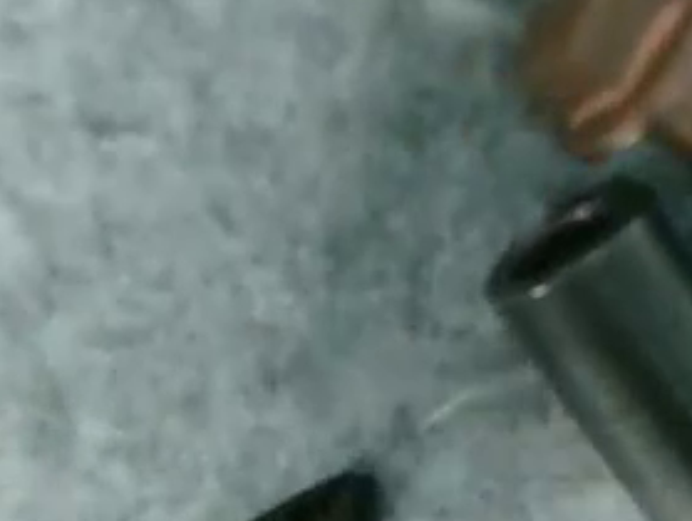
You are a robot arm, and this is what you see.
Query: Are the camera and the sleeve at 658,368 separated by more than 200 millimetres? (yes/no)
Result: no
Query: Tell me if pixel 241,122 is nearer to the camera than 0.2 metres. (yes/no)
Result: yes
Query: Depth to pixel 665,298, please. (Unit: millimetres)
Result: Depth: 104 millimetres.
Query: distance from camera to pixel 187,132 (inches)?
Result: 4.3 inches from the camera.
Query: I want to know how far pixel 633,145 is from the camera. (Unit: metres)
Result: Depth: 0.109 metres.
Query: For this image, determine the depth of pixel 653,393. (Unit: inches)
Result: About 4.2 inches from the camera.
